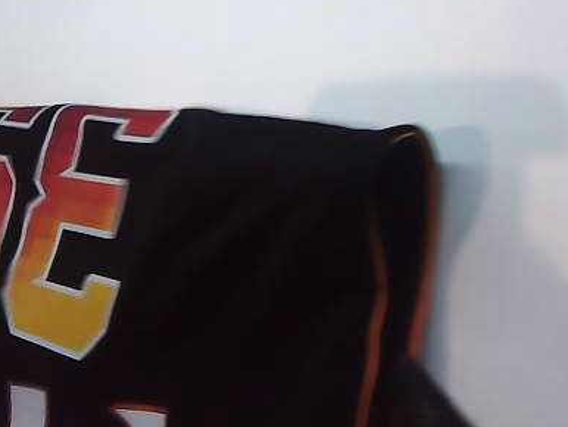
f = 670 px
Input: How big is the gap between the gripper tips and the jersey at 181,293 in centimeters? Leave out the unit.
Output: 14.9
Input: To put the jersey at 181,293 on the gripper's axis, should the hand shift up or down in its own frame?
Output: down
